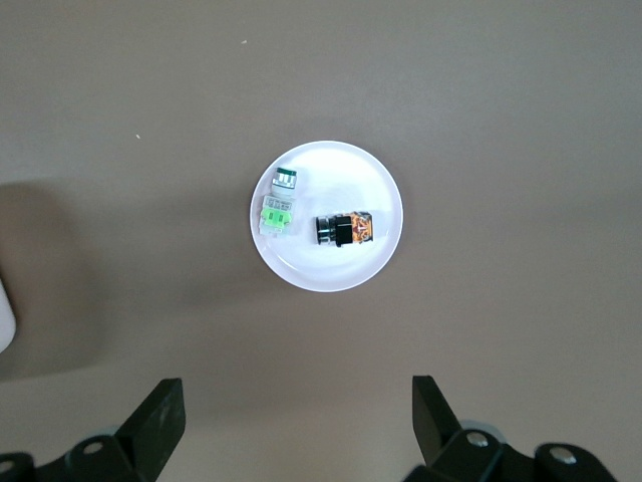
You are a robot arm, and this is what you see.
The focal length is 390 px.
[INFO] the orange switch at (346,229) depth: 0.461 m
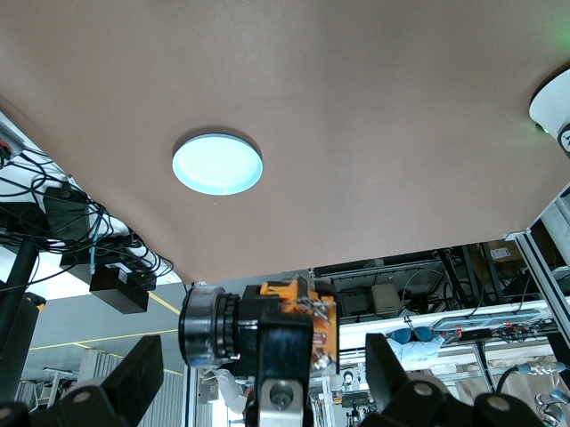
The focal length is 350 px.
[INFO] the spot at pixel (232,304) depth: 0.319 m
